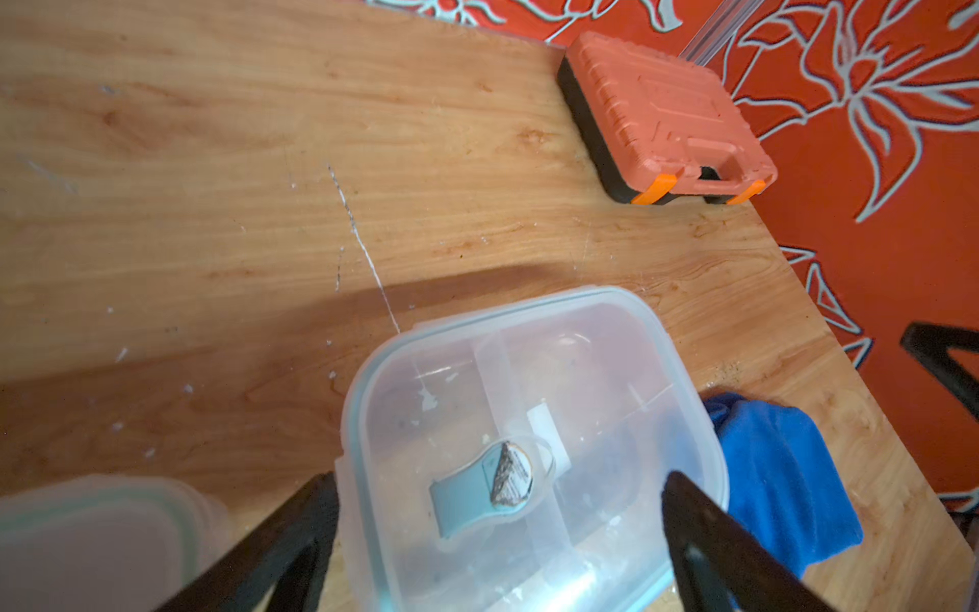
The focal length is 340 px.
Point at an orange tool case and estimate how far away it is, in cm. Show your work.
Position in the image: (671, 141)
Endpoints: (599, 34), (701, 195)
Size in pixels = √((701 - 599)² + (195 - 34)²) = 191 px
Real size ≈ 20.4 cm
Distance from the camera = focal length × real size / size in pixels = 340 × 20.4 / 191 = 36.3 cm
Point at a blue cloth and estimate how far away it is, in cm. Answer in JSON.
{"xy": [790, 504], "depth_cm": 25.5}
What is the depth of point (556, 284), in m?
0.295
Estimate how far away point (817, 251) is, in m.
0.524
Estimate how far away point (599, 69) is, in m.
0.367
